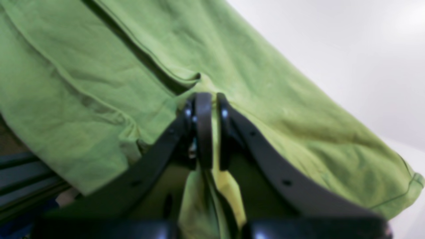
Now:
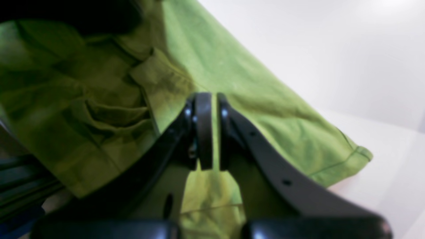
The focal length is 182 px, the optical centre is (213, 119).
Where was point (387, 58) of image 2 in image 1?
out of view
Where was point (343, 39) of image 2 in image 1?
[397, 53]
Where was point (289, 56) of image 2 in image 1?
[335, 69]
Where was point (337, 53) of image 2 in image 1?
[390, 69]
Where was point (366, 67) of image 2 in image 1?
[420, 87]
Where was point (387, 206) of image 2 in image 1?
out of view
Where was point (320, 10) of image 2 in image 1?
[374, 19]
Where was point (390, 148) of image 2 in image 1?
out of view
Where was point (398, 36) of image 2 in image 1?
out of view
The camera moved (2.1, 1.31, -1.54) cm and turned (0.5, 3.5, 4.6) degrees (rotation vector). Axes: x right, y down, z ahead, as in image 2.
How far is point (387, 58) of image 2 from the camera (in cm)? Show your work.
In image 1: out of view, so can't triangulate
Depth ≈ 22.7 cm
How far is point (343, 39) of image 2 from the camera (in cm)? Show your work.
In image 1: (397, 53)
Lens distortion: too large to triangulate
Depth ≈ 21.6 cm
